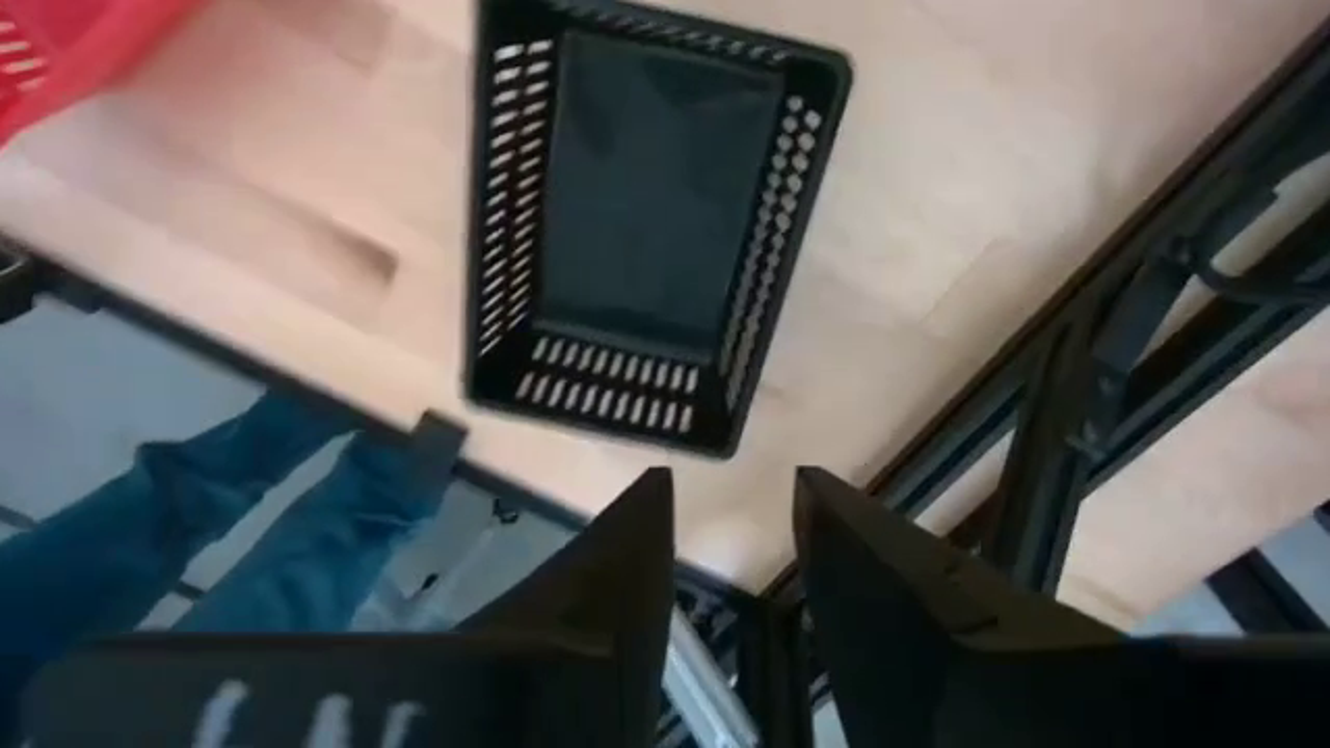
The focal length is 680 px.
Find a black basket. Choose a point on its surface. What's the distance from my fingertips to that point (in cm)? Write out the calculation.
Where the fingertips would meet: at (732, 494), depth ≈ 10.9 cm
Black basket: at (657, 115), depth ≈ 24.8 cm
Ahead = object depth - fingertip depth = 24.8 - 10.9 = 13.9 cm
Right of the fingertips ≈ -1.4 cm
Down from the fingertips ≈ -11.6 cm
Straight-line distance = sqrt(ahead^2 + right^2 + down^2) = sqrt(13.9^2 + (-1.4)^2 + (-11.6)^2) = 18.2 cm
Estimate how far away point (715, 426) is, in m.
0.28
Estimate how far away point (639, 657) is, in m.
0.07
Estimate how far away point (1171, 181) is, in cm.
24.8
